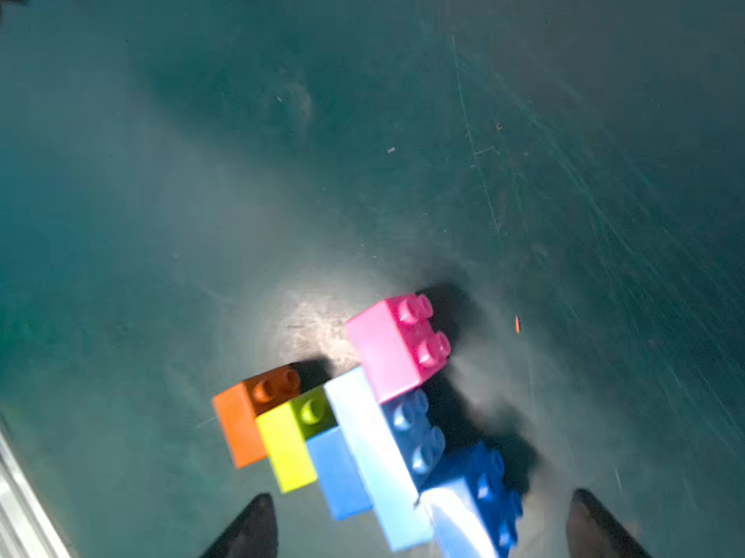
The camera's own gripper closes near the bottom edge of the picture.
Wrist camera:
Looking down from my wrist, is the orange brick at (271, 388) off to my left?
Yes

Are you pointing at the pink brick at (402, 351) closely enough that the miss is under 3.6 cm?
Yes

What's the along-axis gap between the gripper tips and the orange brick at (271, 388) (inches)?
3.0 in

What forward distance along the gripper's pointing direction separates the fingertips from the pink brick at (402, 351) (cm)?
5.1 cm

